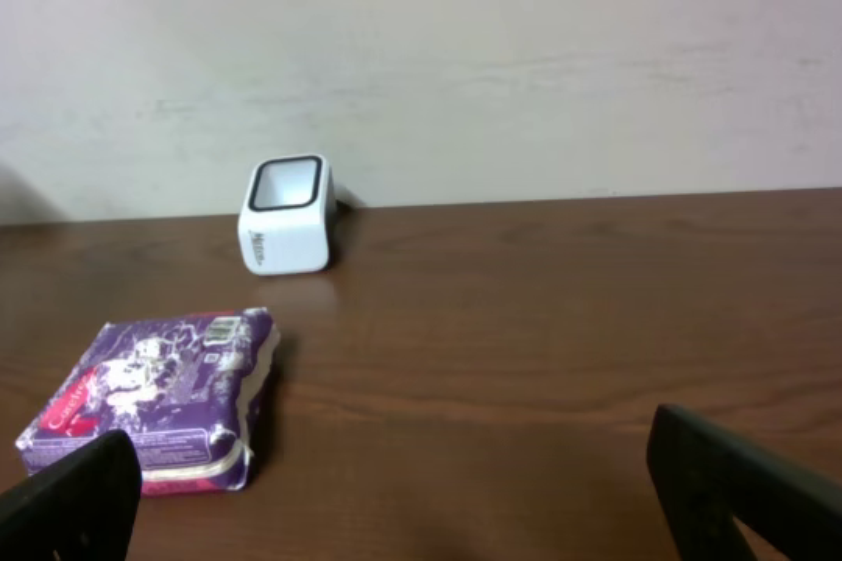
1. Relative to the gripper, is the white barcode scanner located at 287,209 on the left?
yes
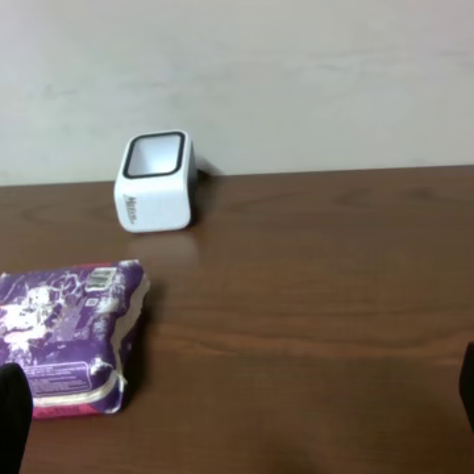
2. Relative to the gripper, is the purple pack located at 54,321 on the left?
yes
